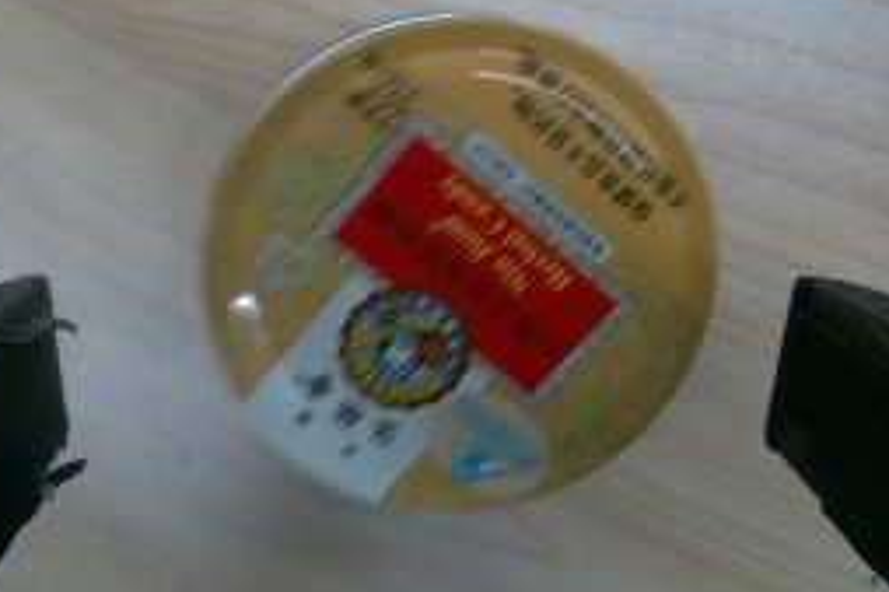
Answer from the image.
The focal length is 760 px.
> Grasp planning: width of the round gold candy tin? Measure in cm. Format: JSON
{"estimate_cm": 6.7}
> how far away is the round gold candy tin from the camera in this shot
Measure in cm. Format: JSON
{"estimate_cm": 9.7}
